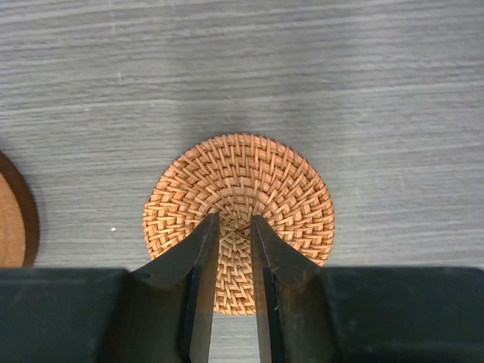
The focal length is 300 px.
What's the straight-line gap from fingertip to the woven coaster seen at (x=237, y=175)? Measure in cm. 2.3 cm.
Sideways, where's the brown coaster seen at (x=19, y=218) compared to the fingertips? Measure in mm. Left by 112 mm.
